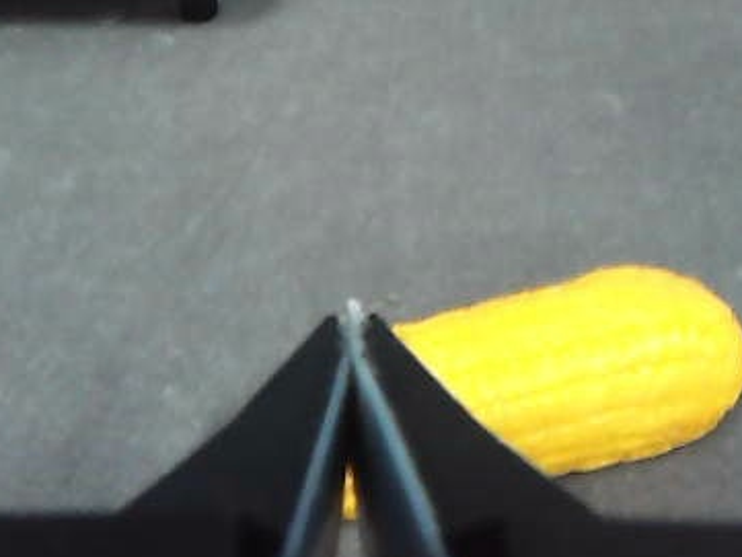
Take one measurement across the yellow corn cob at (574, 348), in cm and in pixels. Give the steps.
Physical span ≈ 4.5 cm
Edges: (557, 285), (606, 463)
Span in pixels = √((606 − 557)² + (463 − 285)²) = 185 px
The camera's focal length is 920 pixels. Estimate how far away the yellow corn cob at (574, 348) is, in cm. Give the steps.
Distance = focal length × physical span ÷ span in pixels = 920 × 4.5 ÷ 185 = 22.4 cm
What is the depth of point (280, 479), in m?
0.084
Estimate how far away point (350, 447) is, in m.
0.115
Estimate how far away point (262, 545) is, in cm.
6.5
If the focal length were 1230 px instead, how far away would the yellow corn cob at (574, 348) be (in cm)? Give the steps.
Distance = focal length × physical span ÷ span in pixels = 1230 × 4.5 ÷ 185 = 29.9 cm
